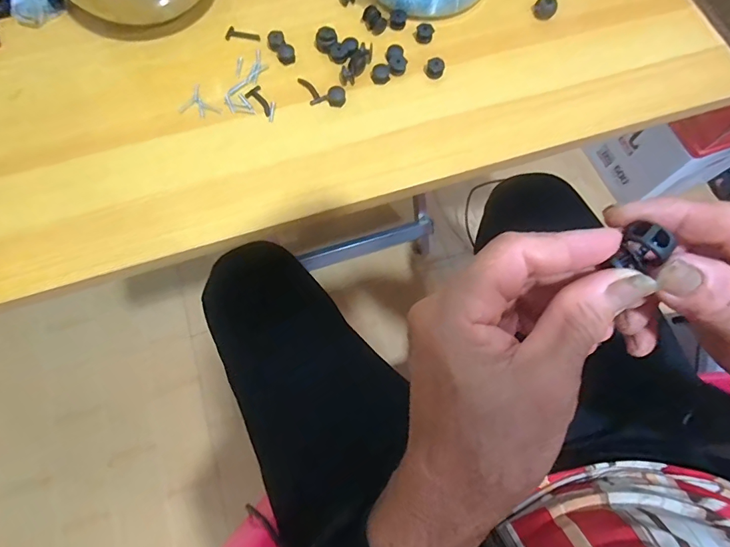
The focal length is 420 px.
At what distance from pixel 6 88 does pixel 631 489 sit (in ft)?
1.78

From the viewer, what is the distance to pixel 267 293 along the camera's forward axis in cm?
41.1

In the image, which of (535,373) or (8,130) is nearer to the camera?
(535,373)

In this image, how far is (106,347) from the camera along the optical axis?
0.76 meters

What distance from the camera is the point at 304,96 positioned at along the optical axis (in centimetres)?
32.5

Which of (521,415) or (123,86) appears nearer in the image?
(521,415)

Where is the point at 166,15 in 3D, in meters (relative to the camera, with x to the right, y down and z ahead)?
(-0.152, -0.199, 0.329)

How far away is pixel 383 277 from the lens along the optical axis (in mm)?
837

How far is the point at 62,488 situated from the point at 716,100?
1023mm

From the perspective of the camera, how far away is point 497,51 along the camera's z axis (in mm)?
352

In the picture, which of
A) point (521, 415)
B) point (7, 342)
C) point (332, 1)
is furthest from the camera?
point (7, 342)

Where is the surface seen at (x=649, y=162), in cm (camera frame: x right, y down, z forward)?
(53.8, -21.0, 79.0)

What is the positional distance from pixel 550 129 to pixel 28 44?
16.45 inches

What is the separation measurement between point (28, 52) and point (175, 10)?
0.12 m

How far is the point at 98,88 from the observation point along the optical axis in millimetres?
331

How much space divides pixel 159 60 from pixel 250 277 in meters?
0.20

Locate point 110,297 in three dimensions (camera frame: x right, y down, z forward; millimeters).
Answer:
(-444, 43, 748)

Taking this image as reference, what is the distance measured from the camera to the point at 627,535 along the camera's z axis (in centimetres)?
24.6

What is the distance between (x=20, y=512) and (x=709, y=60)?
3.651 feet

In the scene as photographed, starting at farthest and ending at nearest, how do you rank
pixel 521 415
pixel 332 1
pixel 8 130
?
pixel 332 1
pixel 8 130
pixel 521 415

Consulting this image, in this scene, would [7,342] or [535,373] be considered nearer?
[535,373]

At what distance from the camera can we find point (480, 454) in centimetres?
14.2

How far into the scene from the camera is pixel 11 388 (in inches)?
29.62
